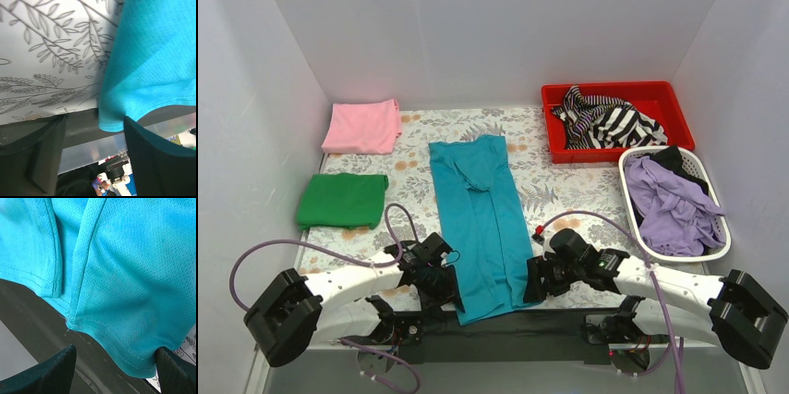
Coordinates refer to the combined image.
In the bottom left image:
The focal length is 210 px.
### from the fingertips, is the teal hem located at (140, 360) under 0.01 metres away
Nope

